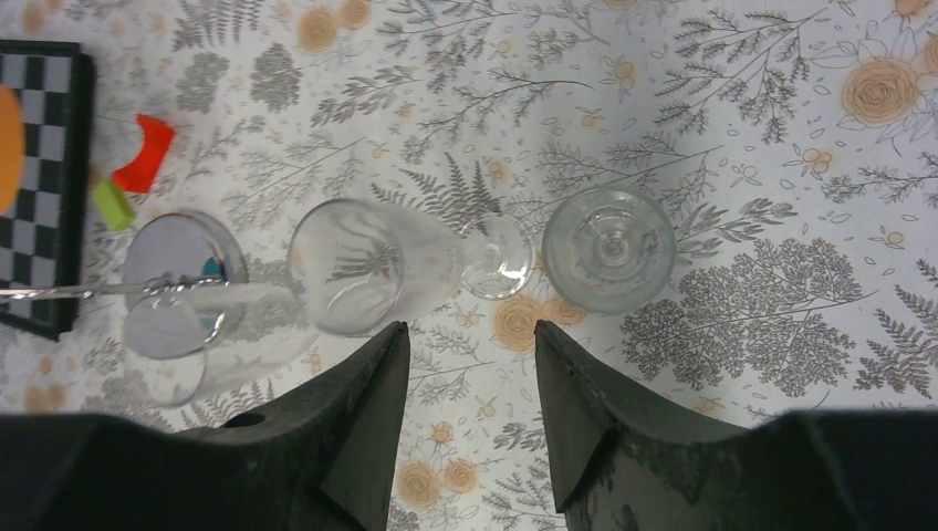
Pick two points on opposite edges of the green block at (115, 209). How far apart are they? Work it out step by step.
Real span ~ 5.5 cm
Opposite edges: (101, 182), (125, 228)
Span in pixels = sqrt((125 - 101)**2 + (228 - 182)**2) = 52 px
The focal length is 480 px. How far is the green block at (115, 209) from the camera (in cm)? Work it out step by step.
Depth = focal length * real span / span in pixels = 480 * 5.5 / 52 = 50.8 cm
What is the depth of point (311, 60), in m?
0.427
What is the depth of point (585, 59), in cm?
35.2
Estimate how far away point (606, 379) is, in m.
0.096
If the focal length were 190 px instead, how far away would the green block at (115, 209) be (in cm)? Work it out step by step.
Depth = focal length * real span / span in pixels = 190 * 5.5 / 52 = 20.1 cm
